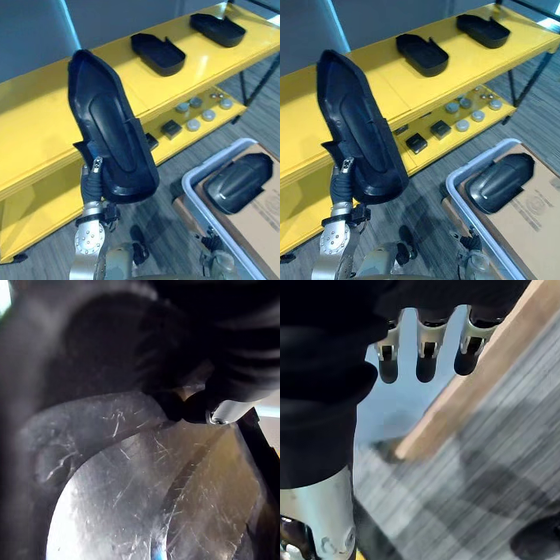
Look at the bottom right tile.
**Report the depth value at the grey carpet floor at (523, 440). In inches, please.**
About 22.4 inches

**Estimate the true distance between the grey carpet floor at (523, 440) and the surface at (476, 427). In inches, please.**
About 4.1 inches

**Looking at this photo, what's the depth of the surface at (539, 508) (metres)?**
About 0.548 metres

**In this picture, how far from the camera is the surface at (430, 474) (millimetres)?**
About 642 millimetres

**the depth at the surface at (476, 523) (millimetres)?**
About 591 millimetres

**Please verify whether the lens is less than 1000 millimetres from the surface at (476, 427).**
Yes

